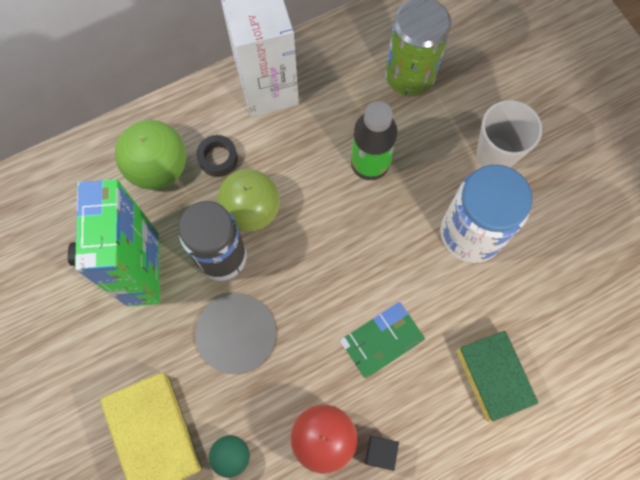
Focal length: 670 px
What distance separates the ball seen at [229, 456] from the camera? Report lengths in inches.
27.9
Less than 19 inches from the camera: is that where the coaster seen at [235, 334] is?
no
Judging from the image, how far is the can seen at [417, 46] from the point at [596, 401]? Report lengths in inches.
17.8
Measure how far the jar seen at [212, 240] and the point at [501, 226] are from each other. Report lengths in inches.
11.7
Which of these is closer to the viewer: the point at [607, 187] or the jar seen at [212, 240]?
jar seen at [212, 240]
